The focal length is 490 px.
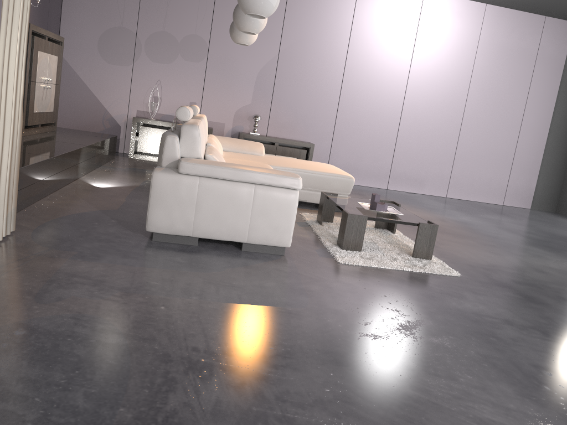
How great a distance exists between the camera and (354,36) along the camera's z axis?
7.20 metres

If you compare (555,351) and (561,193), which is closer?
(555,351)

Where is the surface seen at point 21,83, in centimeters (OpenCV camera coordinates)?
(-142, -57, 265)

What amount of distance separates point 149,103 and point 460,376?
5979 mm

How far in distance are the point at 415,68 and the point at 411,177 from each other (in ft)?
5.44

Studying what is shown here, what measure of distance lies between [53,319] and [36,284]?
14.2 inches

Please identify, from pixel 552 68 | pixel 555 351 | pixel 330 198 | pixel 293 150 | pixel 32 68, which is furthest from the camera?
pixel 552 68

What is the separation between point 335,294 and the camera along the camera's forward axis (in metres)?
2.65

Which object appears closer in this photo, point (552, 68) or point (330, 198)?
point (330, 198)

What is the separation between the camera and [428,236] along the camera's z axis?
362cm

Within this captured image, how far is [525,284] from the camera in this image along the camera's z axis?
3.45 meters

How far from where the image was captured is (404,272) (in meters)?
3.27

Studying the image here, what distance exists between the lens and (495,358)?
85.0 inches

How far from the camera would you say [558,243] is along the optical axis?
5.28 meters

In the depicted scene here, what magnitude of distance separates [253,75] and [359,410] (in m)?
6.02

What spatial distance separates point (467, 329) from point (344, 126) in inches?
206

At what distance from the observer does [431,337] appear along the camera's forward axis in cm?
228

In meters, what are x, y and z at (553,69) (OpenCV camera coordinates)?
(4.25, -1.87, 7.71)

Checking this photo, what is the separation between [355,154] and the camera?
295 inches

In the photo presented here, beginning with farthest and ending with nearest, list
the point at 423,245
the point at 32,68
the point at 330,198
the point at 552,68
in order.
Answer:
the point at 552,68 → the point at 32,68 → the point at 330,198 → the point at 423,245

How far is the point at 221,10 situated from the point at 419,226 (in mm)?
4693

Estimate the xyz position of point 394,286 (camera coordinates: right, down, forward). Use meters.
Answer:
(0.66, 0.59, 2.93)

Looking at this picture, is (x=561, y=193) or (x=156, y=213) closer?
(x=156, y=213)
